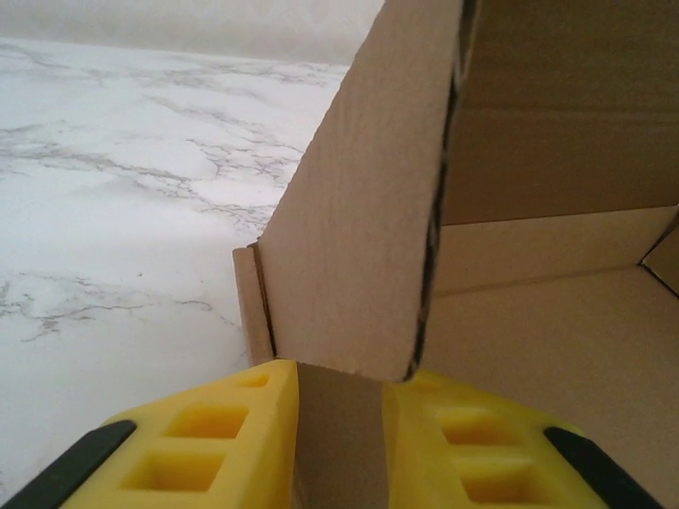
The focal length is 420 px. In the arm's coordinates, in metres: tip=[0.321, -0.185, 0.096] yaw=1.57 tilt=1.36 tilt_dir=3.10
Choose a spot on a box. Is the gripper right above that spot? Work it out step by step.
Box: at (470, 228)
Going straight down, the gripper lands at: (304, 499)
Offset right in the picture ≈ 0.066 m
Offset up in the picture ≈ 0.105 m
Picture right, in the arm's axes = (cos(yaw), sin(yaw)) = (cos(1.57), sin(1.57)) = (0.001, 1.000)
Picture up, in the arm's axes = (-sin(yaw), cos(yaw)) = (-1.000, 0.001)
Move = offset right · picture right + offset up · picture up = 0.066 · (0.001, 1.000) + 0.105 · (-1.000, 0.001) = (-0.105, 0.066) m
Goal = tip + move = (0.321, -0.185) + (-0.105, 0.066) = (0.216, -0.119) m
Length of the move = √((-0.105)² + 0.066²) = 0.124 m
Lined up (within 0.02 m)? 0.124 ≥ 0.02, so no
